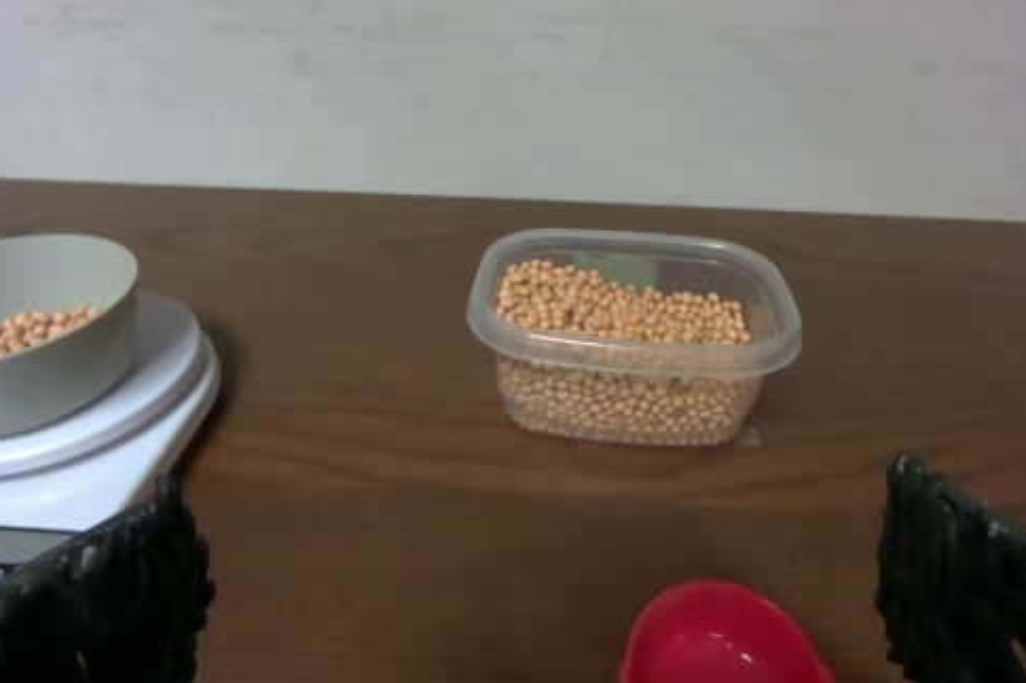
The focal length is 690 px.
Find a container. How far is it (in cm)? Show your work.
Position in the image: (595, 388)
Edge pixels: (471, 326), (798, 350)
Size in the image = √((798 − 471)² + (350 − 326)²) = 328 px
Real size ≈ 15.0 cm
Depth = focal length × real size / size in the image = 690 × 15.0 / 328 = 31.6 cm
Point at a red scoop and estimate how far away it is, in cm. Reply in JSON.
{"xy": [716, 635], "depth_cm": 24.2}
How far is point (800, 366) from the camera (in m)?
0.42
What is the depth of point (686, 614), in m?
0.24
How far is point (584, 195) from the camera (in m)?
0.62
